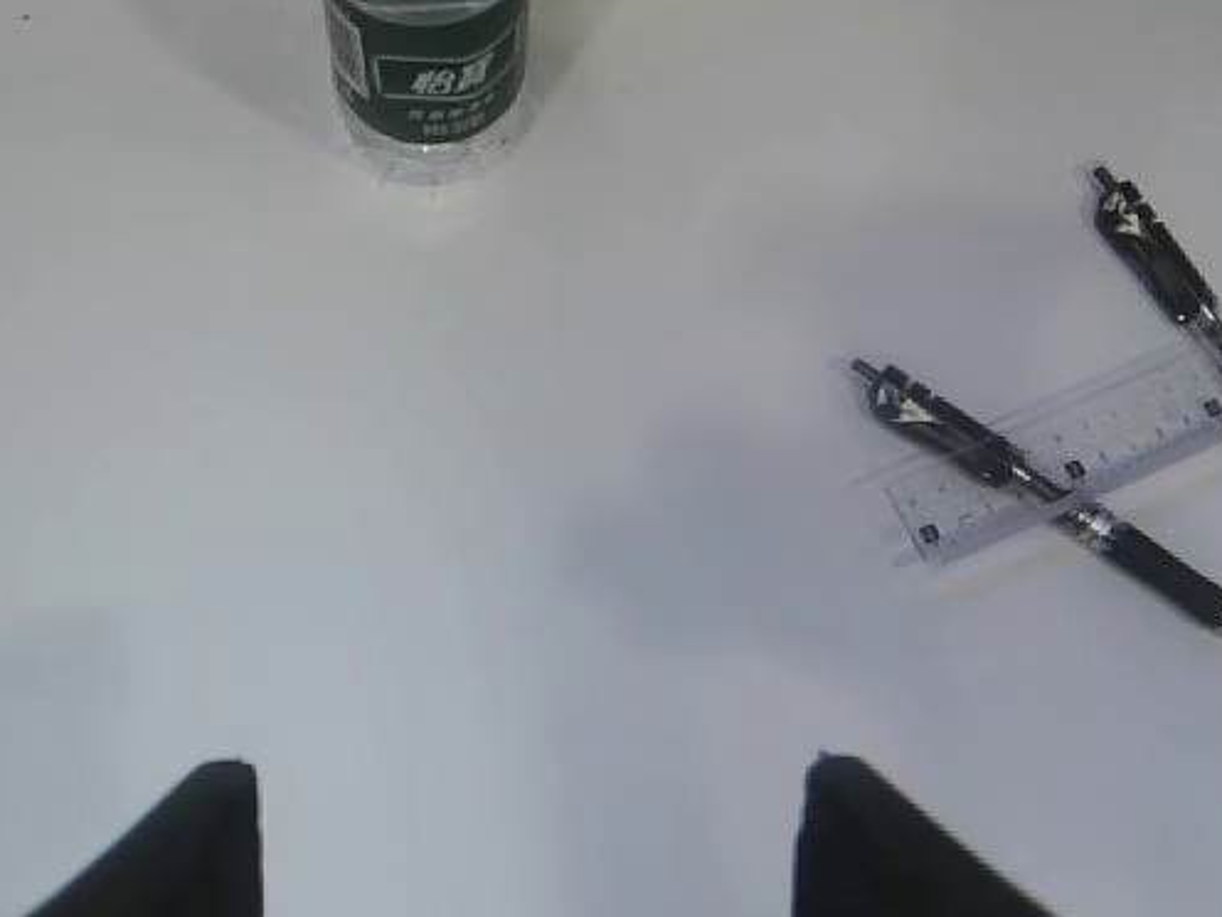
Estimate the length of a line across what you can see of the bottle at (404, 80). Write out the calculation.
Actual size ≈ 5.7 cm
Endpoints: (331, 80), (523, 80)
Size in the image = 523 - 331 = 192 px
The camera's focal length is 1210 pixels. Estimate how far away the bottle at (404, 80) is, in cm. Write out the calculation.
Depth = focal length * actual size / size in the image = 1210 * 5.7 / 192 = 35.9 cm
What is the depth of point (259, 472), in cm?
36.7
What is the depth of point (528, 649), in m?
0.356
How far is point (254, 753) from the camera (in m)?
0.345
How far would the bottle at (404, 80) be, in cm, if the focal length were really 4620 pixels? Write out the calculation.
Depth = focal length * actual size / size in the image = 4620 * 5.7 / 192 = 137.2 cm
